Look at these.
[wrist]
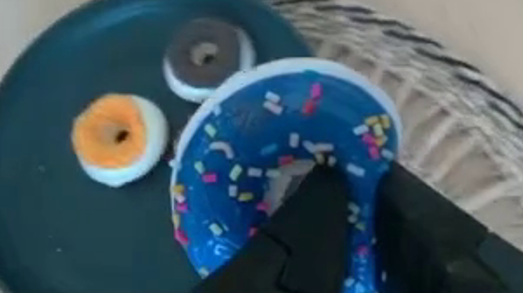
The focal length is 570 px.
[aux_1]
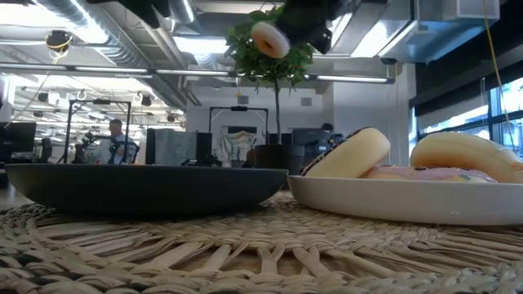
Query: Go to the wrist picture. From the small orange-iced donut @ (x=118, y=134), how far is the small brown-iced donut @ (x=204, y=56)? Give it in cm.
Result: about 6.1 cm
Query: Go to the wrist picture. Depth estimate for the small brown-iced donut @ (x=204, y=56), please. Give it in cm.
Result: about 30.9 cm
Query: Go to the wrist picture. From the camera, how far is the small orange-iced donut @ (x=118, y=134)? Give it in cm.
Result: about 30.1 cm
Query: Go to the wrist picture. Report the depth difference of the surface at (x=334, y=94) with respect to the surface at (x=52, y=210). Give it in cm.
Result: about -21.6 cm
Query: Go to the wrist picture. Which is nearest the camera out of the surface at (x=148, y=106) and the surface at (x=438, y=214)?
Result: the surface at (x=438, y=214)
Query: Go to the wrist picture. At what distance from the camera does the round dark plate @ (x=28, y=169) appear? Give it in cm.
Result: about 32.0 cm
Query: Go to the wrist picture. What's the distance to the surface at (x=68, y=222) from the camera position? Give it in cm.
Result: about 31.2 cm
